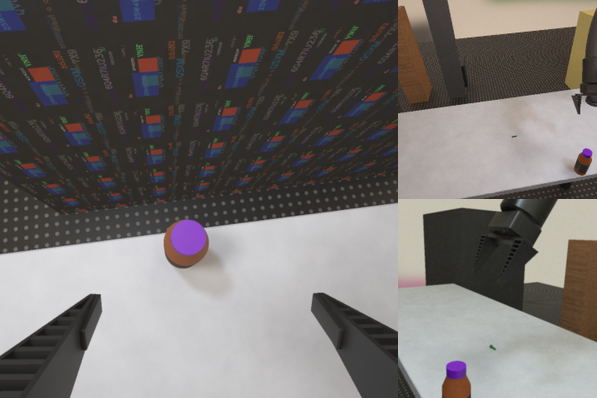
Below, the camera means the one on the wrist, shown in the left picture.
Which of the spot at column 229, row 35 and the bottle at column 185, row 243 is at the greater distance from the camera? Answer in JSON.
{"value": "spot at column 229, row 35"}
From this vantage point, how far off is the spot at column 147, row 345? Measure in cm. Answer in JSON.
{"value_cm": 33}
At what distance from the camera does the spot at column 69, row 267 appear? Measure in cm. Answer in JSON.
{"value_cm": 34}
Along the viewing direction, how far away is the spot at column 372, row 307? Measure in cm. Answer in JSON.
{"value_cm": 37}
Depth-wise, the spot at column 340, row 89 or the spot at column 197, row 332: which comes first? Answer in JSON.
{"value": "spot at column 197, row 332"}
